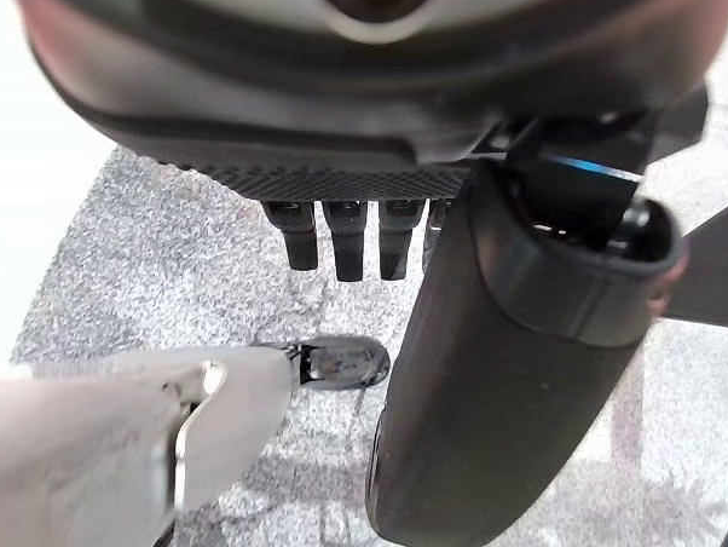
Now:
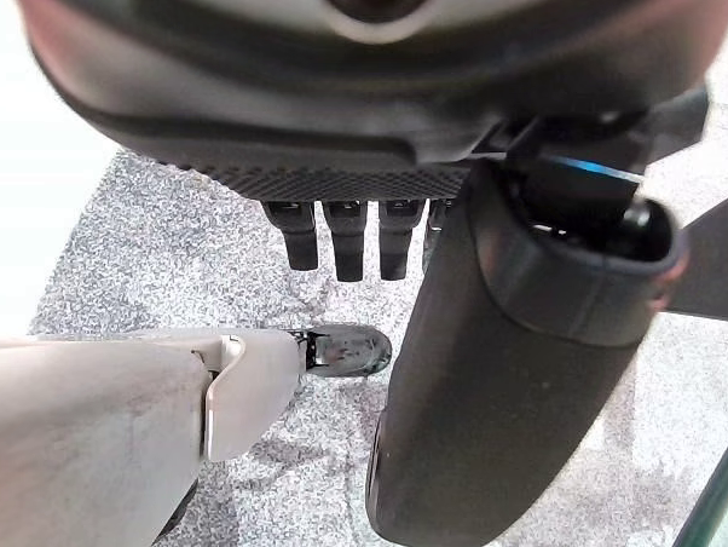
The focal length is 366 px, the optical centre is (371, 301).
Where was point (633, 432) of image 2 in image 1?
[641, 443]
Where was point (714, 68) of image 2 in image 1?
[714, 68]
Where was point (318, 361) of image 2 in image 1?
[313, 374]
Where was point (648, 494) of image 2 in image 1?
[659, 507]
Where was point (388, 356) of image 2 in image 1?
[386, 367]
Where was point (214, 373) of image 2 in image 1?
[192, 406]
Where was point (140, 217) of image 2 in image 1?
[130, 228]
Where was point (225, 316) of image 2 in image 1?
[217, 329]
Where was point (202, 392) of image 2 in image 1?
[173, 425]
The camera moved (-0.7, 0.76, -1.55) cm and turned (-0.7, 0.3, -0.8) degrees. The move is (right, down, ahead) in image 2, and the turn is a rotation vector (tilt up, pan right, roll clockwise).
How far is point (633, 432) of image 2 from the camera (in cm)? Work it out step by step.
In image 1: (641, 443)
Lens distortion: small
Without the rotation = (641, 443) rotated by (0.7, -0.3, 0.8) degrees = (635, 441)
Shift in y = 441 - 432 = 9 px, too small to triangulate
Depth by eye ≈ 52.9 cm
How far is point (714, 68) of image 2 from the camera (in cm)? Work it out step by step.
In image 1: (714, 68)
Lens distortion: small
Without the rotation = (714, 68) rotated by (0.7, -0.3, 0.8) degrees = (716, 68)
Shift in x = 716 - 714 = 2 px, too small to triangulate
Depth by eye ≈ 65.2 cm
